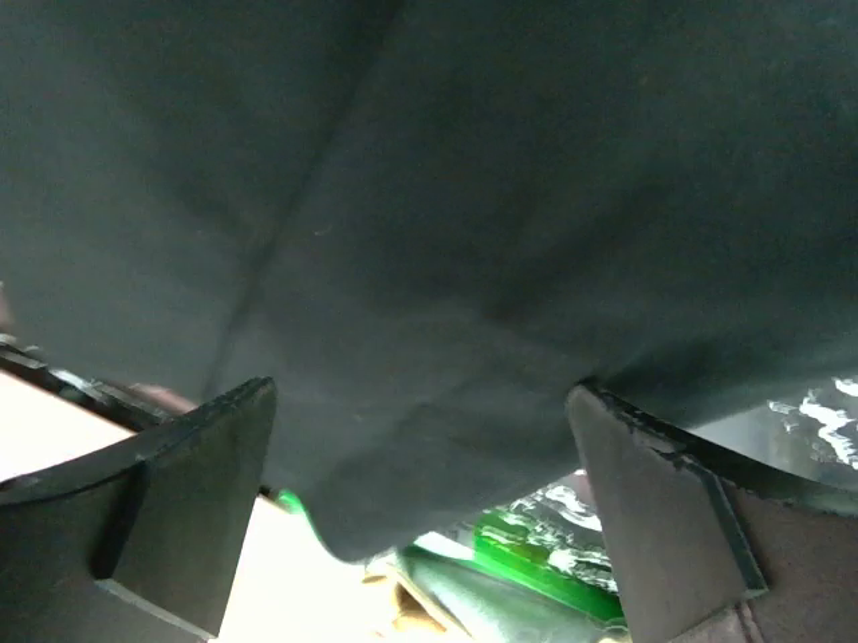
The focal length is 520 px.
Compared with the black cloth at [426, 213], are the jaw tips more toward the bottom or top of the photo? bottom
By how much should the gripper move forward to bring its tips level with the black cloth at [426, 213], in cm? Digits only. 1.2
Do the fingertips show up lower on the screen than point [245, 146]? yes
